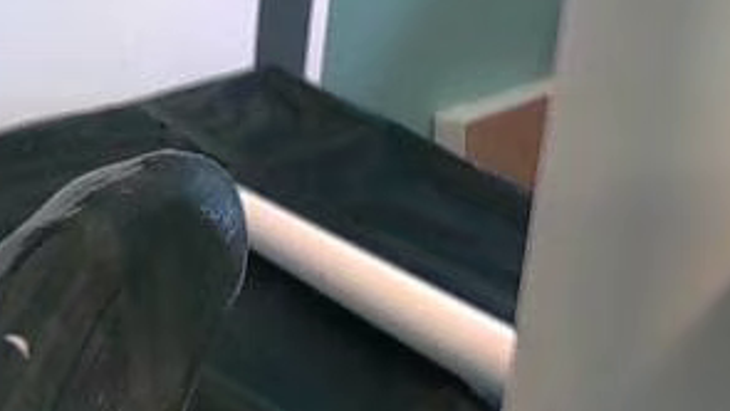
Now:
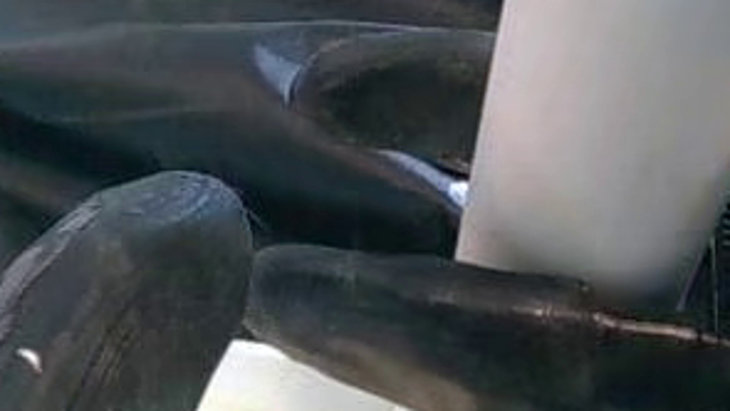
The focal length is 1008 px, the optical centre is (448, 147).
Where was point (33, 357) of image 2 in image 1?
on the gripper
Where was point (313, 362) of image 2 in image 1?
out of view
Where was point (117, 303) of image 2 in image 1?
on the gripper
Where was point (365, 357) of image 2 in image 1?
out of view
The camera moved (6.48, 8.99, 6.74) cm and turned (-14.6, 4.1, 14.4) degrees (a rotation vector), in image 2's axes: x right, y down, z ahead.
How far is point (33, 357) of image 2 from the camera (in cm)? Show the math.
Same point in image 1: it moves with the camera, so can't triangulate
Depth ≈ 6.5 cm
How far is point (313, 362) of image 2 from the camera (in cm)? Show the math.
Same point in image 1: out of view, so can't triangulate
Depth ≈ 14.6 cm
